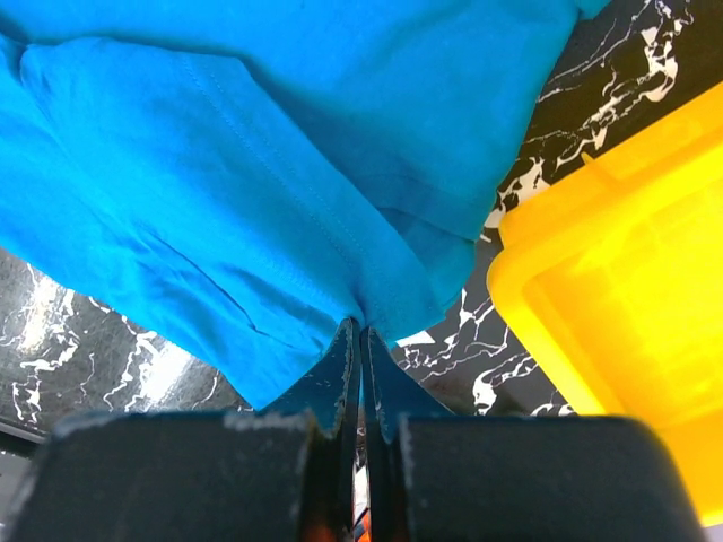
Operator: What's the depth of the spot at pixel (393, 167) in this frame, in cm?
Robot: 20.6 centimetres
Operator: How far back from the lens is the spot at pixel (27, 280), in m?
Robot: 0.259 metres
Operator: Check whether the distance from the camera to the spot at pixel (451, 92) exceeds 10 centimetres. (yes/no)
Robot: Yes
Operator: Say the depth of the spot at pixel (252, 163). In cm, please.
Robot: 18.5 centimetres
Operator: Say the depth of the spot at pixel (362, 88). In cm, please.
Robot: 19.0 centimetres
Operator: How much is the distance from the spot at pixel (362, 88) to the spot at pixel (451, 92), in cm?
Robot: 3.8 centimetres
